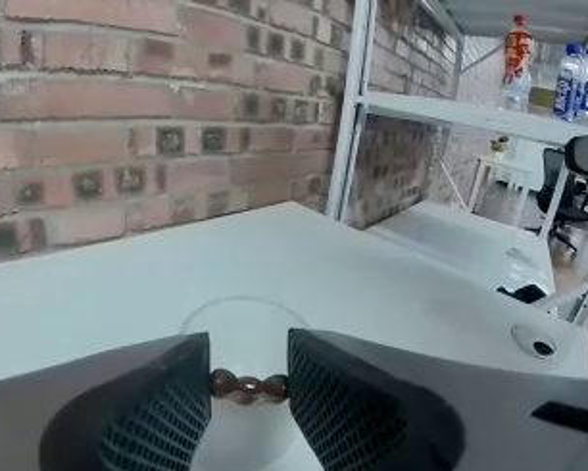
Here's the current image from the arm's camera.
From where this photo was taken, how far away is point (158, 316)? Give it in cm. No need to be exact. Number only.
Answer: 29
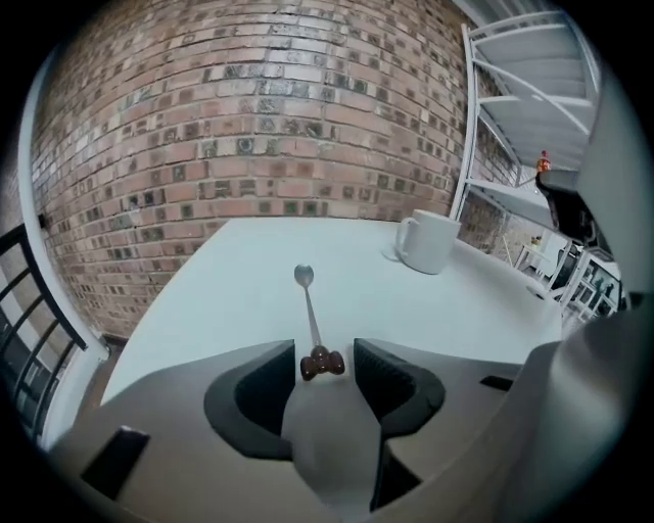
From where this photo was taken, how far away is the cup at (430, 240)? Give it in cm. No need to be exact. Number only.
Answer: 21
